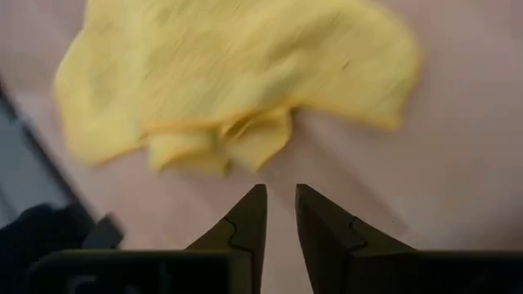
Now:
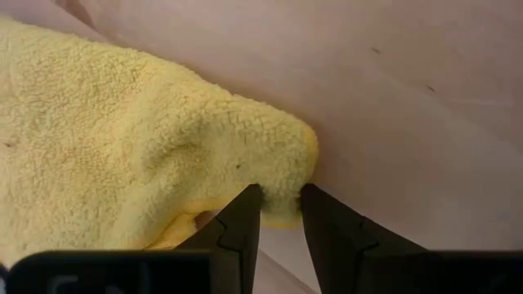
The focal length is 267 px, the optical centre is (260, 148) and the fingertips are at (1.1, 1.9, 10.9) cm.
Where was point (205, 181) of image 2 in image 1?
[313, 77]
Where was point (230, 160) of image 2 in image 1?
[339, 61]
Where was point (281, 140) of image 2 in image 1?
[386, 47]
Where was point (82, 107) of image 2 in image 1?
out of view
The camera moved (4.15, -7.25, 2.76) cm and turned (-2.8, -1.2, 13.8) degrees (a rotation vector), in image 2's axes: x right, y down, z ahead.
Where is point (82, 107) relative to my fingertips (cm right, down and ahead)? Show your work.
In image 1: out of view, so can't triangulate
Depth by eye ~ 12.5 cm
Right of the camera = (x - centre x) * depth / focal length = (82 - 260) * 12.5 / 267 = -8.3 cm
Down from the camera = (y - centre y) * depth / focal length = (107 - 148) * 12.5 / 267 = -1.9 cm
From the fingertips = (right, down, depth) - fingertips = (-8.3, -1.9, 12.5) - (1.1, 1.9, 10.9) = (-9.4, -3.8, 1.6) cm
Between the fingers? no
